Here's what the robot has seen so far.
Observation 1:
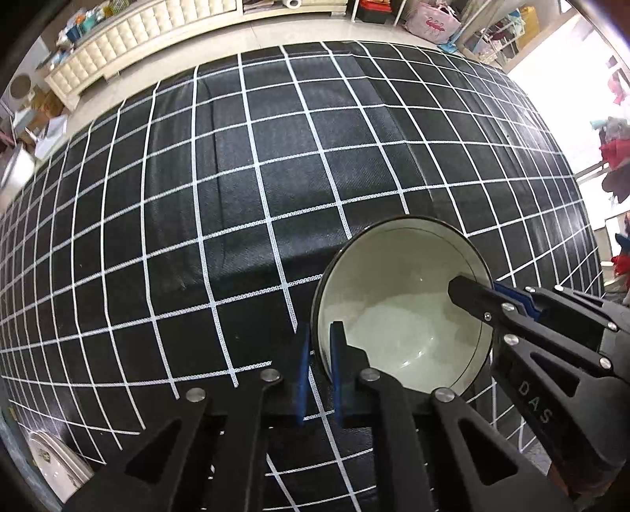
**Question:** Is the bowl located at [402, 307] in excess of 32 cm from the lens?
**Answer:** No

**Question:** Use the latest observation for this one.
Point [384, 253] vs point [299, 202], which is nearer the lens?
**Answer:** Point [384, 253]

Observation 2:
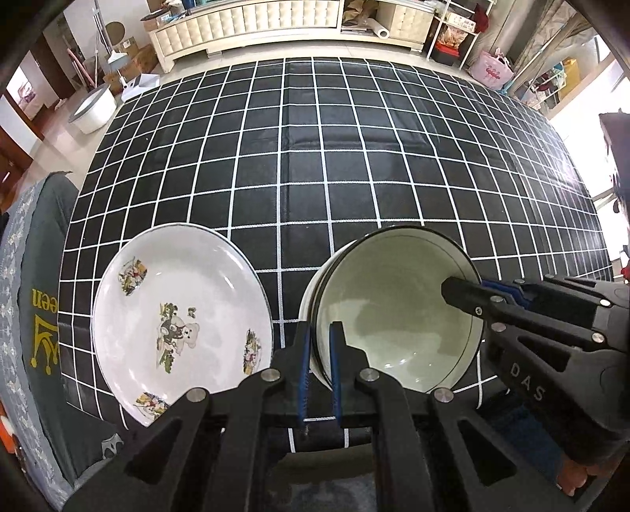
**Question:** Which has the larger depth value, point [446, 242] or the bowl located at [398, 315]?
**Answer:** The bowl located at [398, 315]

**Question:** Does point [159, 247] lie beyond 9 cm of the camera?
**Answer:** Yes

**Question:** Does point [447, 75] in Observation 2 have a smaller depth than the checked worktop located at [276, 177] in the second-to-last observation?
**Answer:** No

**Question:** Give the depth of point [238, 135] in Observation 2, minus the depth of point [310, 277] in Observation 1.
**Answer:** 10.9 cm

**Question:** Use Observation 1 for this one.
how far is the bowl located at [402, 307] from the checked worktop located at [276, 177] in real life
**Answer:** Approx. 12.5 cm

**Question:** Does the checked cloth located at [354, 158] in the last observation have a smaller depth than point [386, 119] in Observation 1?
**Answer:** No

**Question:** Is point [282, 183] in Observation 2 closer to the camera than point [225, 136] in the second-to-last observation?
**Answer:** No

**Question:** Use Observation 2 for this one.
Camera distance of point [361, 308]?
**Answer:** Approx. 15.0 cm

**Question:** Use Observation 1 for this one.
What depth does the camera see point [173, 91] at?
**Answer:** Approx. 17.2 cm

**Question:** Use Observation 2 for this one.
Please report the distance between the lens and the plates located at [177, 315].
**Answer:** Approx. 18.4 cm

